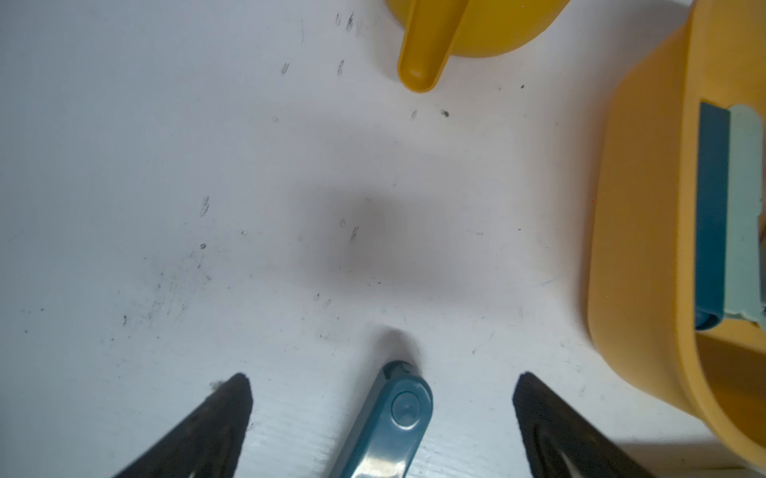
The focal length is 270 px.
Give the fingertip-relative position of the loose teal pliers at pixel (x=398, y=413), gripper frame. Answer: right: 9mm; down: 56mm; forward: 24mm
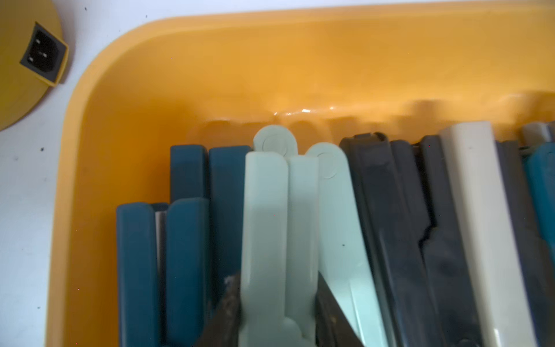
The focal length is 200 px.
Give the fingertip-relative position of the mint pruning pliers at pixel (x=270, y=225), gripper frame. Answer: left: 2mm; up: 36mm; back: 4mm
